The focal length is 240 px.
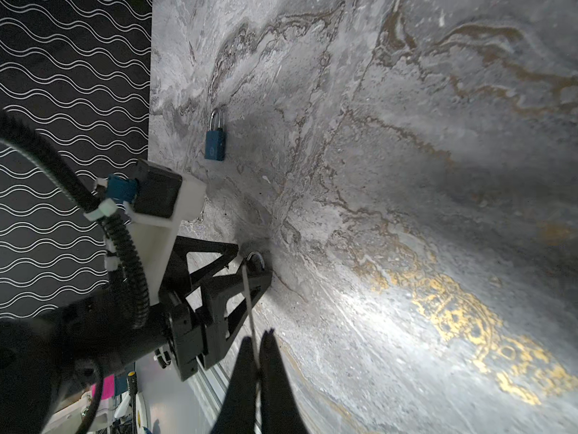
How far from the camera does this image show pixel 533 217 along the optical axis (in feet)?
0.38

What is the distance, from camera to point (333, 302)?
188mm

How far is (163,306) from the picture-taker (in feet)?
0.53

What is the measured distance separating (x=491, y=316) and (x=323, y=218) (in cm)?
10.4

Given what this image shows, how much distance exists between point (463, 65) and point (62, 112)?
750mm

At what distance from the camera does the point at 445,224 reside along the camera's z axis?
137 millimetres

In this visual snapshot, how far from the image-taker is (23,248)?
50.2 cm

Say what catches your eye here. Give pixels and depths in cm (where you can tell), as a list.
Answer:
- blue padlock [215,139]: 29.2 cm
- thin silver key [248,297]
- small metal ring [199,220]

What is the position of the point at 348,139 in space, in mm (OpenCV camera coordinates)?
(41, -51, 175)

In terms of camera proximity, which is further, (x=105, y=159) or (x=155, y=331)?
(x=105, y=159)

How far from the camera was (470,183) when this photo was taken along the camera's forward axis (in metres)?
0.13

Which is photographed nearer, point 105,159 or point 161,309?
point 161,309

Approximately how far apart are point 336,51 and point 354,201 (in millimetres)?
103

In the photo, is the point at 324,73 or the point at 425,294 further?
the point at 324,73

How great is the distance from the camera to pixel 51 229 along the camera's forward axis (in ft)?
1.75

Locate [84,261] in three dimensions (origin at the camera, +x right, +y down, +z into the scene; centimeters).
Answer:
(-55.1, 11.2, 59.2)

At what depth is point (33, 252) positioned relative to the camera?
515mm

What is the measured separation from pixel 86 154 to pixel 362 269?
0.71 m
